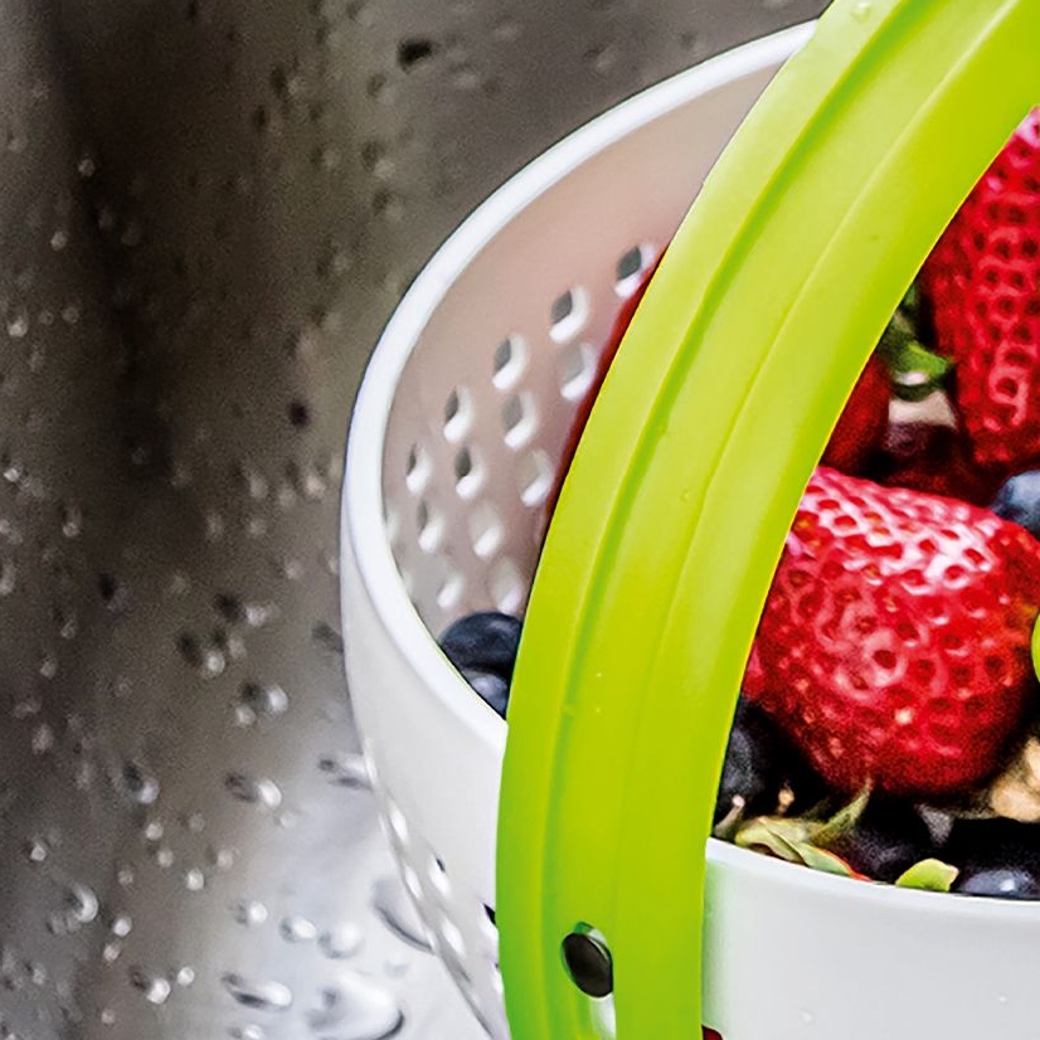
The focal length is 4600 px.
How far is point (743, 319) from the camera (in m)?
0.592
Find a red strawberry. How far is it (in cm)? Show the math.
Pixel: (1000, 310)
Edges: (1007, 469), (1012, 131)
Size in the image = sqrt((1012 - 1007)**2 + (469 - 131)**2) = 338 px
Real size ~ 5.4 cm
Distance from the camera = focal length * real size / size in the image = 4600 * 5.4 / 338 = 73.5 cm
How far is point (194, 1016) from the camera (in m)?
0.762
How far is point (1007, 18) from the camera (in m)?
0.589
